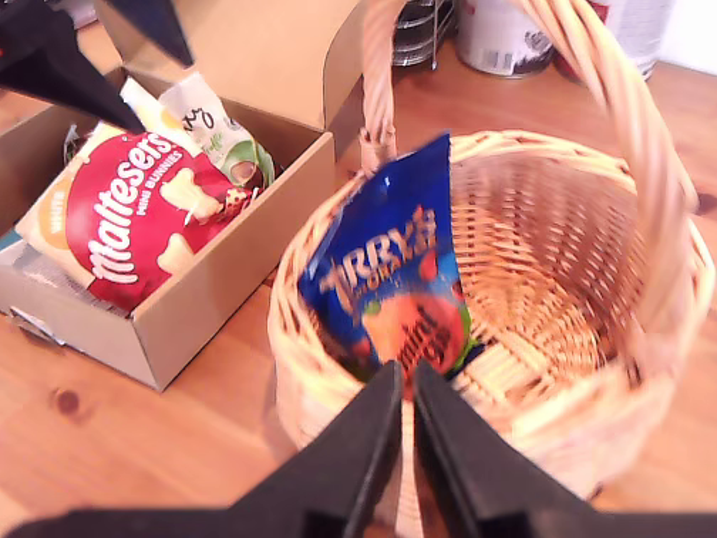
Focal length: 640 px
How far into the scene is the spot at pixel 107,461, counting from the camera? In centimeters, please. Roughly is fine. Tell me briefly. -> The camera is 36 cm from the spot at pixel 107,461.
How far into the scene is the spot at pixel 534,118, counting from the camera? In centimeters, please. Roughly is fine. Tell me briefly. -> The camera is 58 cm from the spot at pixel 534,118.
How far into the scene is the spot at pixel 216,19, counting from the camera? In centimeters, please. Roughly is fine. Tell me briefly. -> The camera is 53 cm from the spot at pixel 216,19.
How far into the scene is the spot at pixel 699,71, counting from the camera? In centimeters, please. Roughly is fine. Tell me briefly. -> The camera is 64 cm from the spot at pixel 699,71.
